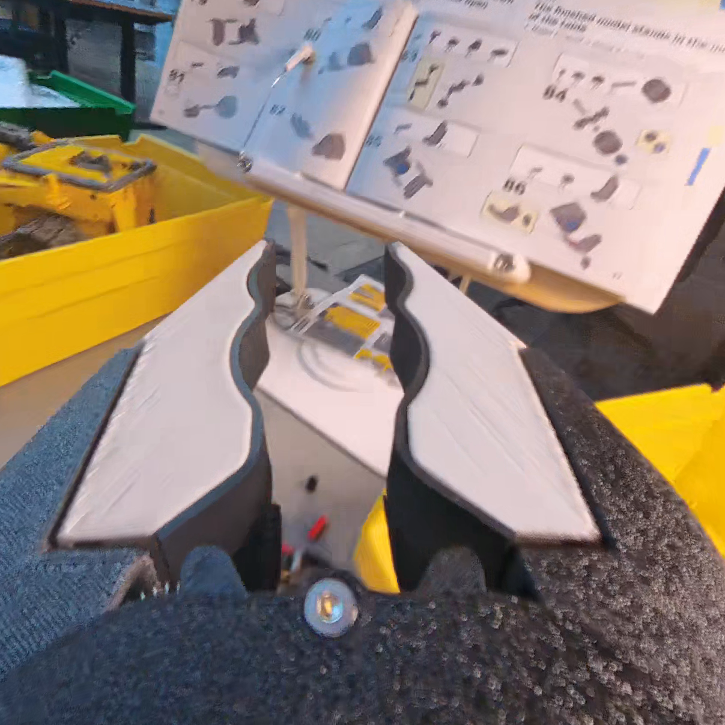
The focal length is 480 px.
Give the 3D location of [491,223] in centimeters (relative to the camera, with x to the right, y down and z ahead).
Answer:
(7.8, -8.8, 28.9)

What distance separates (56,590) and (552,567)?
59 millimetres

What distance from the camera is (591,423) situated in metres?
0.08

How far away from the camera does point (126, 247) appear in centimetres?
34.3

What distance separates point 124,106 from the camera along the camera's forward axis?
618 millimetres

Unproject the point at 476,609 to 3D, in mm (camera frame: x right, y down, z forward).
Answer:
(12, 25, 57)

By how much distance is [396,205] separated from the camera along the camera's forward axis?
30.0 cm

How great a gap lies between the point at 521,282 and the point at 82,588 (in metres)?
0.28

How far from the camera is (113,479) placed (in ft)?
0.23

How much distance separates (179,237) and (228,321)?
0.33m

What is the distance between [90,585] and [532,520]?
0.06 metres

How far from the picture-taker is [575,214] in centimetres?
27.9

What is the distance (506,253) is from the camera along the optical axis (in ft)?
0.93

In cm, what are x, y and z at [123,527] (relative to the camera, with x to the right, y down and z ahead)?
(-3.1, 2.1, 6.5)

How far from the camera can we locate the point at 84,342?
0.37 m

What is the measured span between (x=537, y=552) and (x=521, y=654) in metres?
0.01

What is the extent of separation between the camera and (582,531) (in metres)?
0.07
